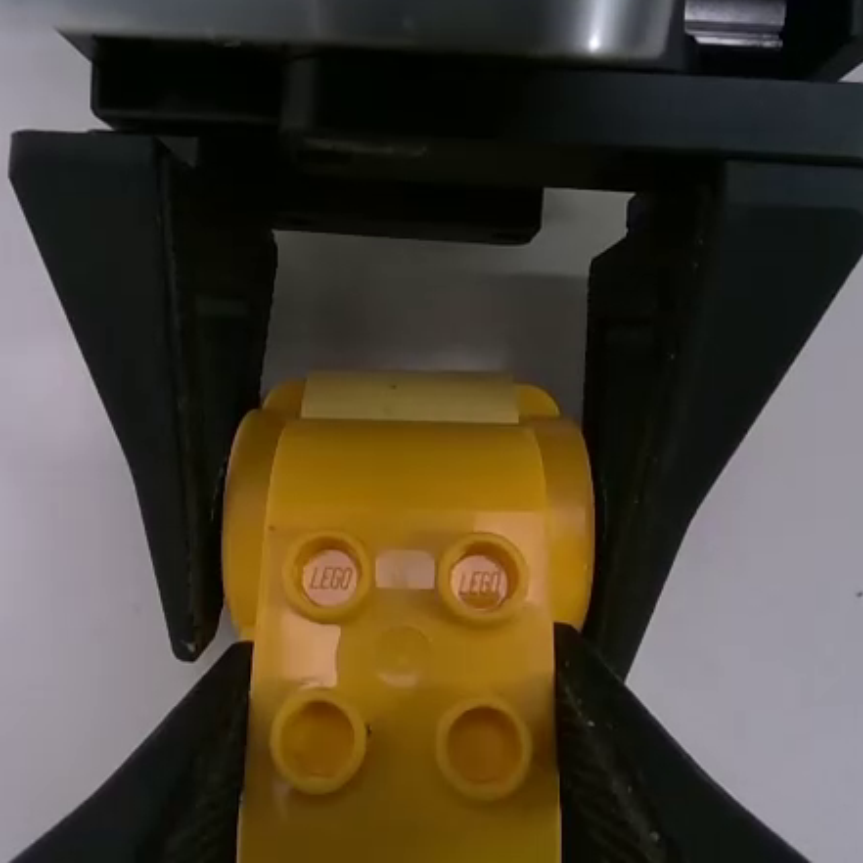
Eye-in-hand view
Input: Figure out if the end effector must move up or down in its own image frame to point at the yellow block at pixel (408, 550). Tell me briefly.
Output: Up from the camera's view.
